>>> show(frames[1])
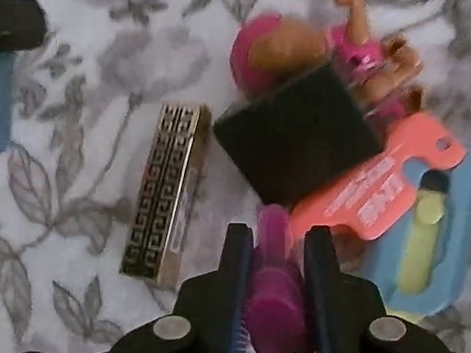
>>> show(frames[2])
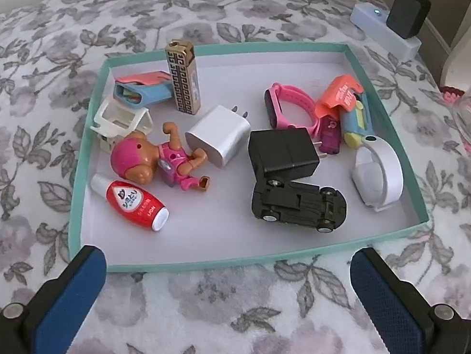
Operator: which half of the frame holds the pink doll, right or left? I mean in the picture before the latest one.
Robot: Right.
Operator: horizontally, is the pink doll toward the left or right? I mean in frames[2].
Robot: Left.
